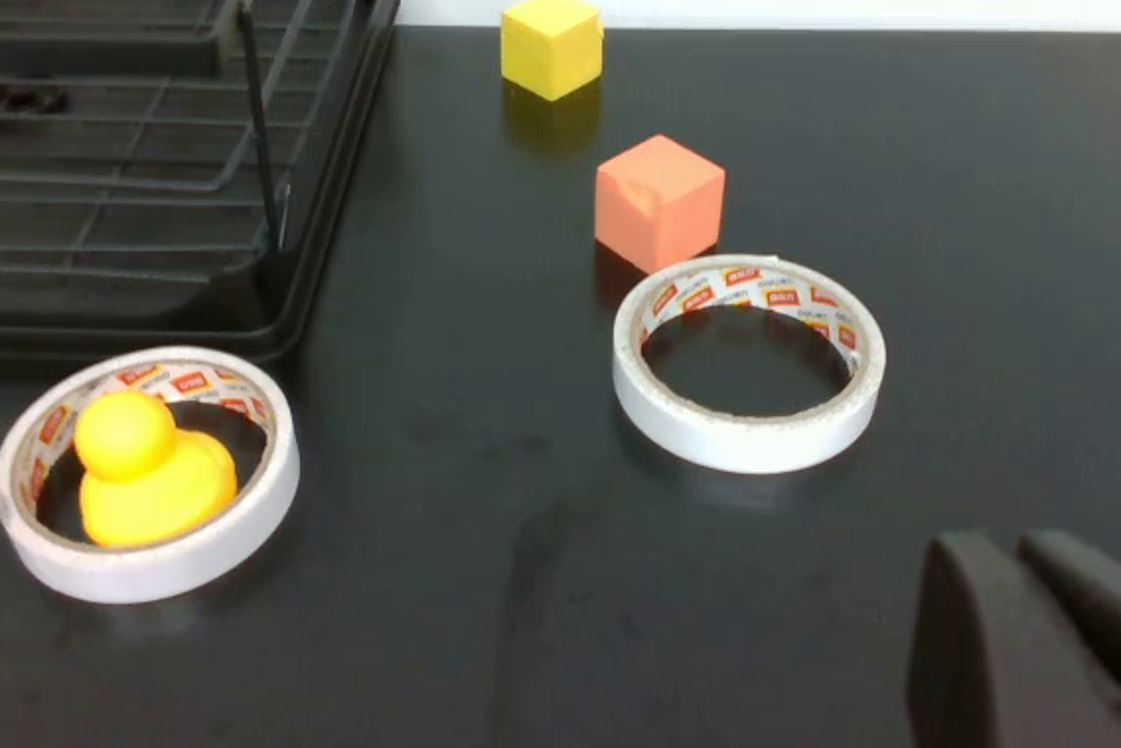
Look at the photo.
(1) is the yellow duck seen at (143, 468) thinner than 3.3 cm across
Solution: no
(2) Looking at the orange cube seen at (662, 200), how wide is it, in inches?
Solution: 2.1 in
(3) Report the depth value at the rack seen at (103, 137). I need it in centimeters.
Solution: 56.1 cm
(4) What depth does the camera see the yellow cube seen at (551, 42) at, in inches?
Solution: 23.7 in
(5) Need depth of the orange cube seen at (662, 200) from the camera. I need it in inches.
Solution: 19.6 in
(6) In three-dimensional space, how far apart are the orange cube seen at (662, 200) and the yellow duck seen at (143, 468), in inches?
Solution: 9.1 in
